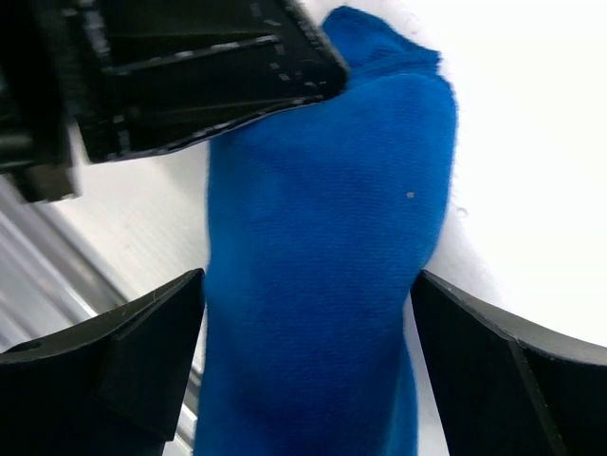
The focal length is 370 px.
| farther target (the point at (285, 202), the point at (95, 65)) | point at (285, 202) |
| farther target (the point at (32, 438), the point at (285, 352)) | point at (285, 352) |
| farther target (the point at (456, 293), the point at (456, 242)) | point at (456, 242) |
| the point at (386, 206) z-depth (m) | 0.122 |
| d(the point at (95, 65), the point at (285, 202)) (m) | 0.063 |
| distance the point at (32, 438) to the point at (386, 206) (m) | 0.102 |
